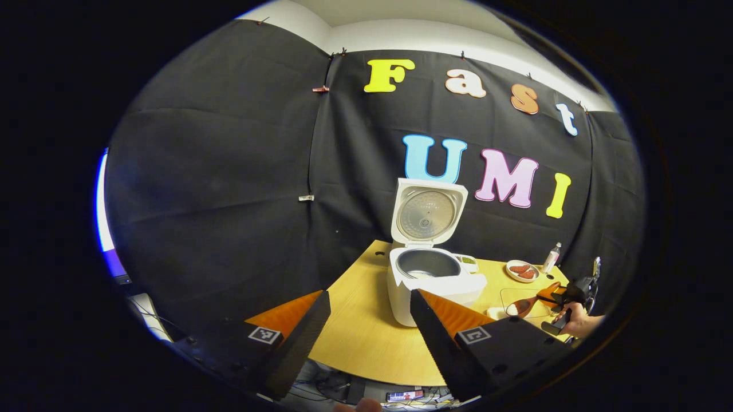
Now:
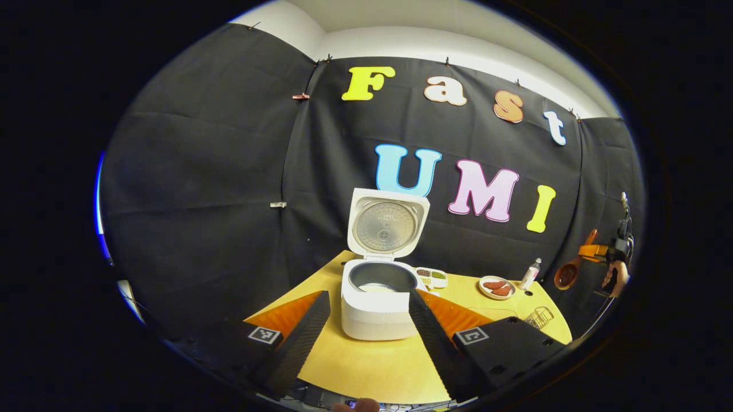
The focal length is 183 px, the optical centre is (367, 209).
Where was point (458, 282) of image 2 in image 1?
[487, 267]
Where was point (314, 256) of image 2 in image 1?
[342, 248]
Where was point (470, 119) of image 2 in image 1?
[490, 111]
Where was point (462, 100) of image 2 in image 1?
[482, 93]
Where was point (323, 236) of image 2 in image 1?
[352, 226]
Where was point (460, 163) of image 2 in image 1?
[485, 153]
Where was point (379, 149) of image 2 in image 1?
[406, 139]
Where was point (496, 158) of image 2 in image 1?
[517, 148]
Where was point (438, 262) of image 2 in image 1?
[467, 248]
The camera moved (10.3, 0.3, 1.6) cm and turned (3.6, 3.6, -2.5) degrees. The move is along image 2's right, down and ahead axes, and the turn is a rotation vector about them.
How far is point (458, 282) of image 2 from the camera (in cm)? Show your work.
In image 1: (487, 267)
Lens distortion: too large to triangulate
Depth ~ 72.3 cm
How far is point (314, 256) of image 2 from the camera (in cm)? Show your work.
In image 1: (342, 248)
Lens distortion: too large to triangulate
Depth ~ 108.3 cm
